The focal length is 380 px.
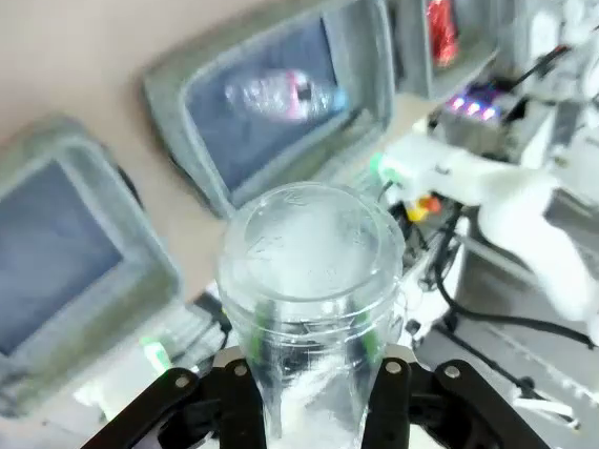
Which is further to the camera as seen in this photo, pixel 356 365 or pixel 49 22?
pixel 49 22

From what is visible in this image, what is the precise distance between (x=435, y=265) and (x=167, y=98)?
107.1 centimetres

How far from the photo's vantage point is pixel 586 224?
9.790 ft

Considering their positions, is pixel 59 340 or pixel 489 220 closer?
pixel 59 340

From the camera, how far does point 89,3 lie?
267 mm

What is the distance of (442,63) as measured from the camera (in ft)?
2.053

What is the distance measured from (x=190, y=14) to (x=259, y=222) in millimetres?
333

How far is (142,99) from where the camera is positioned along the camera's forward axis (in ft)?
1.144

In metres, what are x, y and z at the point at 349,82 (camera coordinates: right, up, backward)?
(0.072, 0.202, -0.517)

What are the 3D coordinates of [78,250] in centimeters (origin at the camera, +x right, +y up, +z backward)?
(-24.1, -2.8, -36.7)

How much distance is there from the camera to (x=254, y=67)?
412 millimetres

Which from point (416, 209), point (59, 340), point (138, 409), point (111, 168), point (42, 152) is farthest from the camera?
point (416, 209)

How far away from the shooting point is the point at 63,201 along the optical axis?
33.3 cm

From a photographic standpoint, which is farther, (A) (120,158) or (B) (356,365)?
(A) (120,158)

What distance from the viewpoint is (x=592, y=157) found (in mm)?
2843

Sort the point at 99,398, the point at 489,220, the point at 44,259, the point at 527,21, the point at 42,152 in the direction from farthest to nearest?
the point at 527,21
the point at 489,220
the point at 99,398
the point at 44,259
the point at 42,152

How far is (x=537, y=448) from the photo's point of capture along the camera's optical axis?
7.1 centimetres

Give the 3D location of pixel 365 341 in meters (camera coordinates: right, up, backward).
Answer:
(0.017, -0.029, -0.092)

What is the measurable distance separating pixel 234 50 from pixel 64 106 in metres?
0.168

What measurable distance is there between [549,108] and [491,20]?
5.482 ft

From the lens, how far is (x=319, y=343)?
0.089m

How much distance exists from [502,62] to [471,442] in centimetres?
243.6

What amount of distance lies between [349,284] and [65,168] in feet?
1.110
